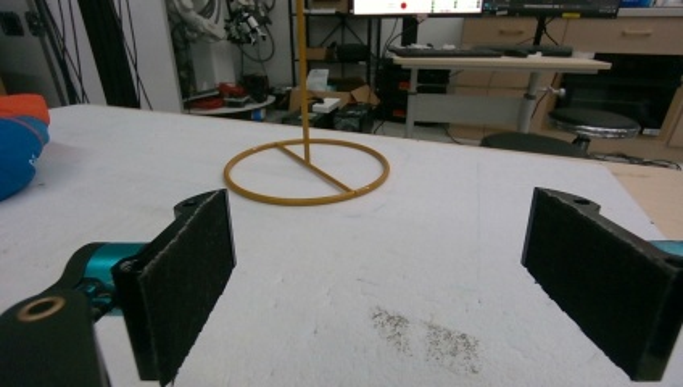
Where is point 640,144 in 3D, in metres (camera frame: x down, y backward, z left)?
(-0.303, -2.175, -1.870)

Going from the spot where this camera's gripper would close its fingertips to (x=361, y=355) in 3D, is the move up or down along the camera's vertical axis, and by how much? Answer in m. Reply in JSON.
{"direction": "down", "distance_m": 0.066}

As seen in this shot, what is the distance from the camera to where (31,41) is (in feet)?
5.639

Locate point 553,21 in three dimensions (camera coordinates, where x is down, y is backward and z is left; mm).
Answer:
(-1006, -2043, -1246)

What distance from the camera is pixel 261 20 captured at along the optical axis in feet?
9.849

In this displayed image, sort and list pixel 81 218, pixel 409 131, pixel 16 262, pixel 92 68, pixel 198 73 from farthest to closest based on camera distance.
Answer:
pixel 198 73 → pixel 409 131 → pixel 92 68 → pixel 81 218 → pixel 16 262

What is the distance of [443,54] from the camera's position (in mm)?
1444

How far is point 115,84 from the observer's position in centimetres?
128.1

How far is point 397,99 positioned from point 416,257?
2718 millimetres

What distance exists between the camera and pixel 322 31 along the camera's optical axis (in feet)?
10.554

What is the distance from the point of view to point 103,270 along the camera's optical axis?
0.223 ft

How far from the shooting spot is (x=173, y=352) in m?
0.069

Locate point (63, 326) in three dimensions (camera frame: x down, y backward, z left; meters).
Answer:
(0.019, -0.050, 0.040)

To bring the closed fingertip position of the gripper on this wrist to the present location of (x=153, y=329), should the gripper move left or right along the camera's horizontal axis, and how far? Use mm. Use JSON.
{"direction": "left", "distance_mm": 43}

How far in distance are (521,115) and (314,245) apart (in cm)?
185.1

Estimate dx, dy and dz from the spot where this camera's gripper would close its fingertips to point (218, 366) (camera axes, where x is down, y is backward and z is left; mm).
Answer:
(68, -38, 62)

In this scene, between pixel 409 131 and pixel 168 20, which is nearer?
pixel 409 131

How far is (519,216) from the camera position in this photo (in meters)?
0.265

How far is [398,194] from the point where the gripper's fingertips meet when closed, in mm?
190

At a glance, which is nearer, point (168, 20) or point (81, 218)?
point (81, 218)

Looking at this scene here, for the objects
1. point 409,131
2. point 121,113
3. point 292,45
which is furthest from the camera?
point 292,45

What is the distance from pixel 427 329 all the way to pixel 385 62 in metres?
2.780

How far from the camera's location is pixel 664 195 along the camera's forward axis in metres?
0.327

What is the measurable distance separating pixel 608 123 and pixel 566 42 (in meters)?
1.022

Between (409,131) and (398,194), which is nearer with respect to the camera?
(398,194)

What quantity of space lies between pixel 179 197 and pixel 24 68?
2.233 m

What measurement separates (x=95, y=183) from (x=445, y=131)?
265.5cm
